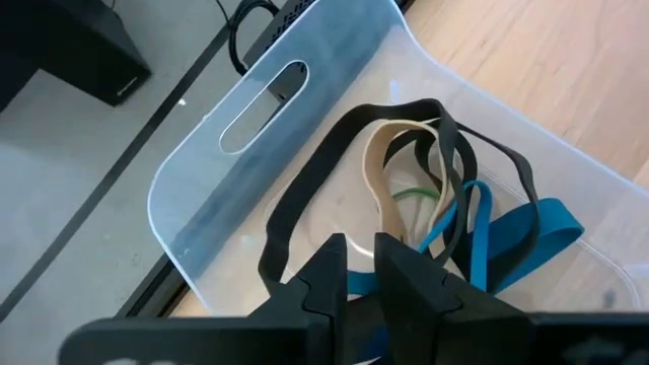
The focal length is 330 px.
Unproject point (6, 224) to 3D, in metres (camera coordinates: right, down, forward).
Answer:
(-1.474, 0.180, 1.495)

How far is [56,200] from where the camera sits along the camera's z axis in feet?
4.745

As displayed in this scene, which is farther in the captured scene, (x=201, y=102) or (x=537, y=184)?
(x=201, y=102)

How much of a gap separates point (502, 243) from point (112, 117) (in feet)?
5.718

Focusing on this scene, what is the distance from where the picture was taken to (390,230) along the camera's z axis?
0.534 feet

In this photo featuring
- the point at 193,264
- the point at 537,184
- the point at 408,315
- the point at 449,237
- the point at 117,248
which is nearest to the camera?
the point at 408,315

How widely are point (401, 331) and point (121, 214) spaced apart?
4.939ft

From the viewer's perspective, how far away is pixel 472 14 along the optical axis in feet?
0.668

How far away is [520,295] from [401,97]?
0.411 ft

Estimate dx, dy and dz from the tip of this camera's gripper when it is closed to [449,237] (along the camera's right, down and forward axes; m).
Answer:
(0.044, 0.004, 0.035)

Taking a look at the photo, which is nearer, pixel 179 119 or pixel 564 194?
pixel 564 194

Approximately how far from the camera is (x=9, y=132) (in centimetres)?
167.6

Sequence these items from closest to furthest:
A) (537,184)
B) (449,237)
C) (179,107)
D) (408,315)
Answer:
(408,315) < (449,237) < (537,184) < (179,107)

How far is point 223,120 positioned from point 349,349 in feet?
0.358

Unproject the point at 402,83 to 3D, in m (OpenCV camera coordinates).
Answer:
(0.047, -0.063, 0.204)

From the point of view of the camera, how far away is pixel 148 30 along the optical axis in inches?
62.19

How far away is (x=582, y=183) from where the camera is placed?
16.2 cm

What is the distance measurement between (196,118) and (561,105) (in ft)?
4.470

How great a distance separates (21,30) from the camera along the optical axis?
109.0 cm

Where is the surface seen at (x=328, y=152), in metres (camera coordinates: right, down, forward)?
(0.001, -0.020, 0.200)

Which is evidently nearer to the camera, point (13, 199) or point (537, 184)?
point (537, 184)

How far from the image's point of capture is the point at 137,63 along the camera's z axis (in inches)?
55.67

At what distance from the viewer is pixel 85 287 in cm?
126.9

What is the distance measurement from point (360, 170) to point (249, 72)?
3.39 inches

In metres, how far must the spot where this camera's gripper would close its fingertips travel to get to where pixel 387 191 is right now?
0.078

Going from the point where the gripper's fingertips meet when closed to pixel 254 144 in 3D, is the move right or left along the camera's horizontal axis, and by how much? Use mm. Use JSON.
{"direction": "left", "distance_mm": 48}

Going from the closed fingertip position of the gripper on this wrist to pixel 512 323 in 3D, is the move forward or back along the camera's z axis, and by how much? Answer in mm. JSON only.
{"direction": "back", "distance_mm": 71}
